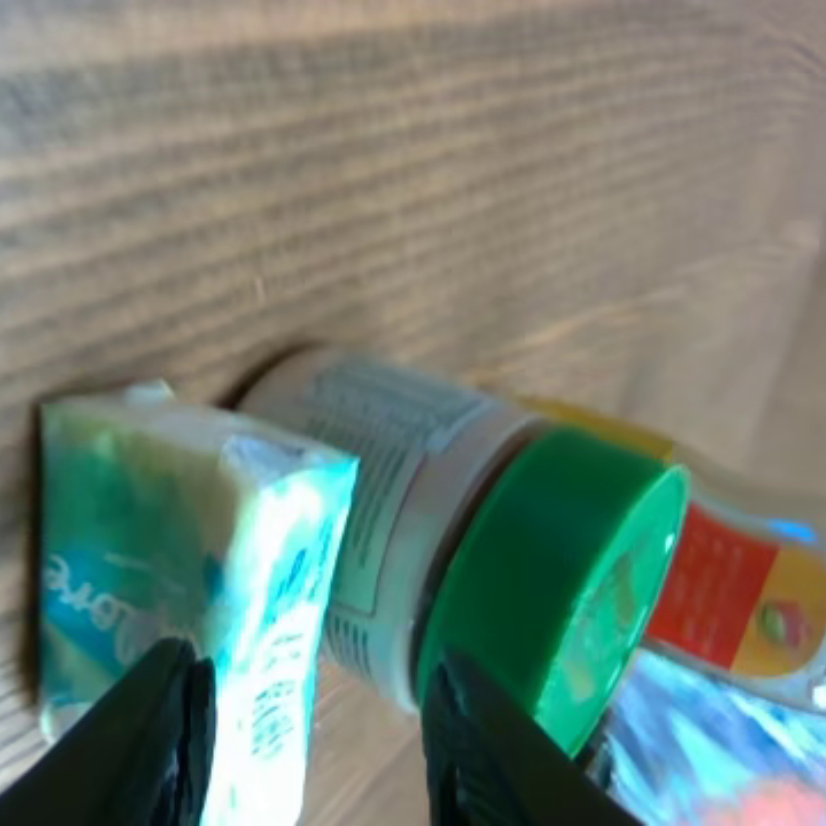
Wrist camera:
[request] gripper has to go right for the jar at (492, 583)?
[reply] Yes.
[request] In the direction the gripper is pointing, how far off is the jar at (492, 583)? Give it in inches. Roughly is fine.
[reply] Roughly 1 inch.
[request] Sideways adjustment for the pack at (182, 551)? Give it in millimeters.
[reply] 18 millimeters to the left.
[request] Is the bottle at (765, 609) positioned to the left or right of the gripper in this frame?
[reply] Right.
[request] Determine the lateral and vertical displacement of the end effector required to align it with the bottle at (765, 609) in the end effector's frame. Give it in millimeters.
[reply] You'd move 120 millimeters to the right and 58 millimeters down.
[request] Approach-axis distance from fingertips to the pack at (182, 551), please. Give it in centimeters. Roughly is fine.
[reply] Roughly 2 centimeters.
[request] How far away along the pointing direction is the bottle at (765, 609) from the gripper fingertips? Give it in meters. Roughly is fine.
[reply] Roughly 0.08 meters.
